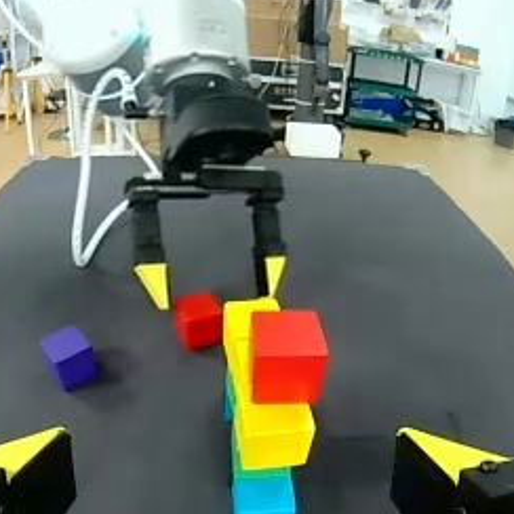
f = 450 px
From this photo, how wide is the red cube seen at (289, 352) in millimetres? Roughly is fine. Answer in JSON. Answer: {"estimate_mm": 31}
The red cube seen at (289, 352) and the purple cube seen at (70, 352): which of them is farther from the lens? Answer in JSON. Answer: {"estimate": "purple cube"}
